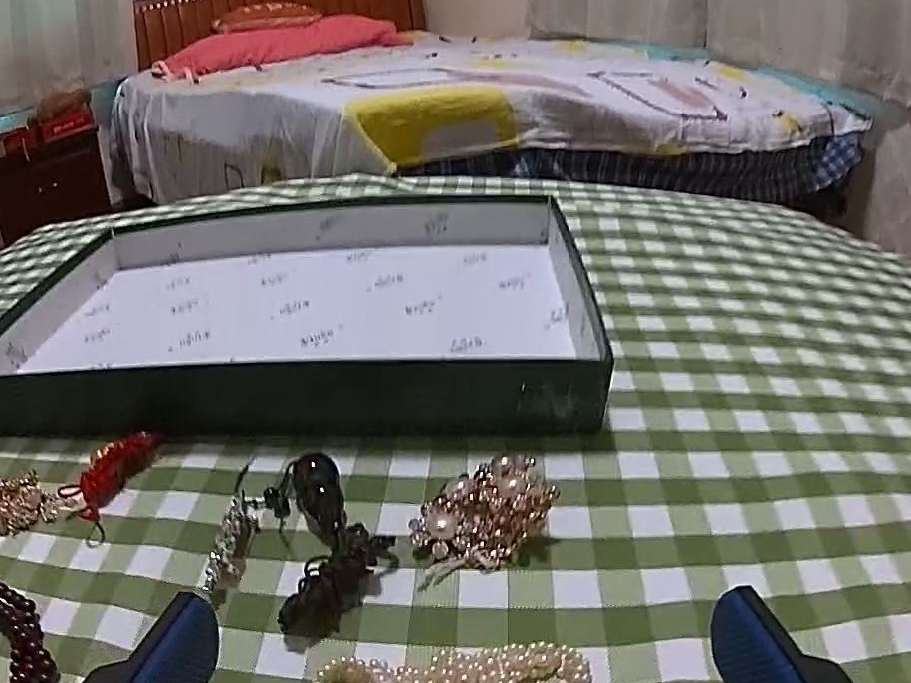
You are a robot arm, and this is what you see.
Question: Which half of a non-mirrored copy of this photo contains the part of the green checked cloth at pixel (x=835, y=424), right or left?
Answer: Right.

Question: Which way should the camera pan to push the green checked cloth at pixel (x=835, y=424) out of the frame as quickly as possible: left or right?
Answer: Left.

